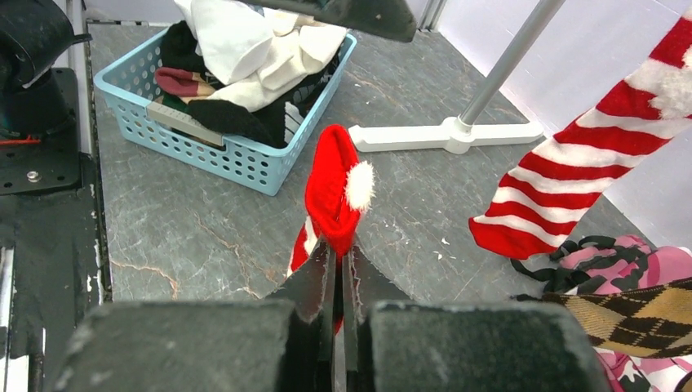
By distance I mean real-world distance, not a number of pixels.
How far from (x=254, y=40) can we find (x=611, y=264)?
0.513 metres

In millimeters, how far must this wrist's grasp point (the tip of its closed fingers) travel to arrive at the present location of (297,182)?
293

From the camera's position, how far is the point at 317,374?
5.9cm

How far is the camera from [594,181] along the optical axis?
23.8cm

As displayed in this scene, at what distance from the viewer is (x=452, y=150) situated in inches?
21.60

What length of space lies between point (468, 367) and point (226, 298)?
1.083 ft

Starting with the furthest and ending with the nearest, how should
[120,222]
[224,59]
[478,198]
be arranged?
[478,198] > [224,59] > [120,222]

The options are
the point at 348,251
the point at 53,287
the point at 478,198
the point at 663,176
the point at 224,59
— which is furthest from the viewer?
the point at 663,176

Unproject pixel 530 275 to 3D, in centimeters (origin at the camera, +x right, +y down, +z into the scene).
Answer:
(22.9, 9.6, 43.1)

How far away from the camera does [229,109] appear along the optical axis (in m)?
0.325

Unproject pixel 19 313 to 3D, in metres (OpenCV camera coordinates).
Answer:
(-0.257, 0.091, 0.276)

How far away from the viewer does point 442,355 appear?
0.099 feet

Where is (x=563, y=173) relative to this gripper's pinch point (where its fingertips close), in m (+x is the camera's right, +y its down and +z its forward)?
(0.144, -0.032, 0.079)

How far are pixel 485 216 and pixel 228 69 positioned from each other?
11.52 inches

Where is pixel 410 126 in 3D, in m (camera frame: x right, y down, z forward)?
(0.106, -0.114, 0.568)

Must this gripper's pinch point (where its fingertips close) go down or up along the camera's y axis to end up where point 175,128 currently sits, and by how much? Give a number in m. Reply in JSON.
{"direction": "up", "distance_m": 0.085}

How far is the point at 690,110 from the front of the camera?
17.5 cm

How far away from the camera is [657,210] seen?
548 mm

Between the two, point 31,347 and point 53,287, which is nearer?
point 31,347

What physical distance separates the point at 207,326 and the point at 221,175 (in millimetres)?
397

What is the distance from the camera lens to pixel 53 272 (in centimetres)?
30.1

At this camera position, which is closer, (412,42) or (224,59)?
(224,59)

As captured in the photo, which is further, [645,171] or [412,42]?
[412,42]

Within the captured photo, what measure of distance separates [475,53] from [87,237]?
79.7cm

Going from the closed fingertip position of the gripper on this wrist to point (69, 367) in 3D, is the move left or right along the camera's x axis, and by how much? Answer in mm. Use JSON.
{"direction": "left", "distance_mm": 22}

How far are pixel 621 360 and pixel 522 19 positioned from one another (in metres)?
0.621

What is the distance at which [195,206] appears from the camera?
1.243ft
